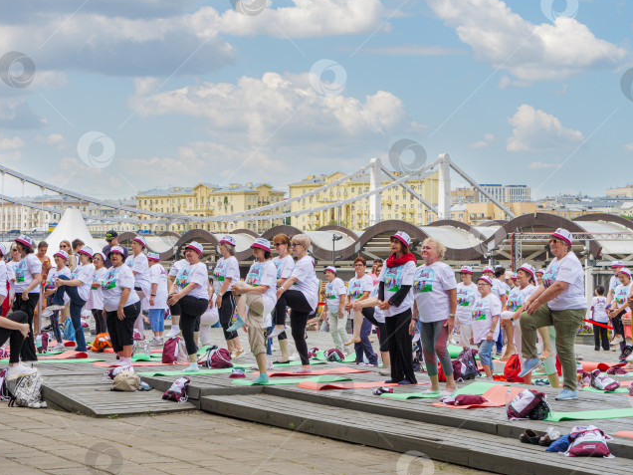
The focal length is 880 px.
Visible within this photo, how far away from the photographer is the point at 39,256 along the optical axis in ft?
45.7

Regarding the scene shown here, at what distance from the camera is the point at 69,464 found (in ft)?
22.0

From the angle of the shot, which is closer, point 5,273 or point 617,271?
point 5,273

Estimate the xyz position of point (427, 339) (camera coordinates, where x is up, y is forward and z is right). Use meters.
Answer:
(-1.07, 9.26, 1.17)

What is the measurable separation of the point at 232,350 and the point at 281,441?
18.9ft

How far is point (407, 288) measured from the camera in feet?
32.4

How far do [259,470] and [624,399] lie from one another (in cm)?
433

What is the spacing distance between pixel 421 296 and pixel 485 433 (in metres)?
2.02

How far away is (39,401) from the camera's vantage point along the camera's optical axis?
993cm

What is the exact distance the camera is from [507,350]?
524 inches

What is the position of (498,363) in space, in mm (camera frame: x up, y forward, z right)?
(-2191, 15224, 3148)

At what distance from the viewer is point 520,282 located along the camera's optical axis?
1273cm

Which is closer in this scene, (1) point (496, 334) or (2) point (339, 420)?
(2) point (339, 420)

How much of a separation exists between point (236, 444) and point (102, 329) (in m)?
8.02

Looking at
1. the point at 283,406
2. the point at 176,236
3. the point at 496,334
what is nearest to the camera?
the point at 283,406

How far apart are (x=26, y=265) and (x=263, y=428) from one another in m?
5.66

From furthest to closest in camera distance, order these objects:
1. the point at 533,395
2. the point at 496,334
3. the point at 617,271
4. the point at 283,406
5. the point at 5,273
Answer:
the point at 617,271, the point at 496,334, the point at 5,273, the point at 283,406, the point at 533,395

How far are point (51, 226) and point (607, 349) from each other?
163 feet

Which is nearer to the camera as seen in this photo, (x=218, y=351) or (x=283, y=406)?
(x=283, y=406)

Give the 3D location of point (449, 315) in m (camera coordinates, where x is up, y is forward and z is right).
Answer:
(-0.81, 9.20, 1.39)

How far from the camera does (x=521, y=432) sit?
730 centimetres

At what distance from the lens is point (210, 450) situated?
7.55 m

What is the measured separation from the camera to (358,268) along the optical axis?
48.1 feet
